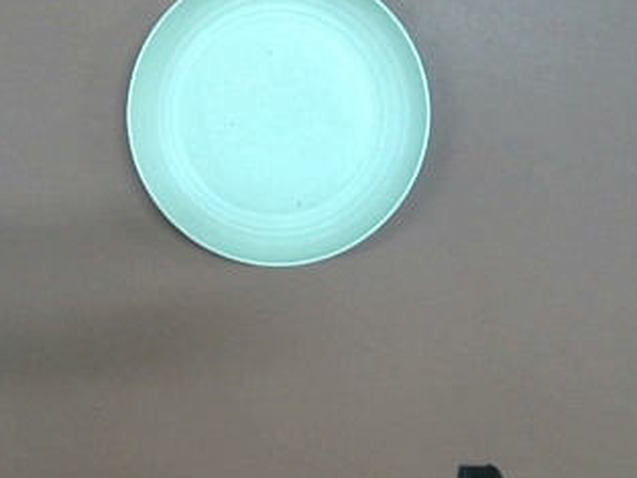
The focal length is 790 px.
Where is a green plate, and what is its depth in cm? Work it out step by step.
Pixel: (279, 102)
Edge pixels: (129, 113), (428, 113)
Size in the image = 428 - 129 = 299 px
True size ≈ 22.5 cm
Distance from the camera = focal length · true size / size in the image = 790 · 22.5 / 299 = 59.4 cm
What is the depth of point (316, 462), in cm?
64.1
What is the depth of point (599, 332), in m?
0.629
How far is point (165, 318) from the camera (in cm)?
62.8
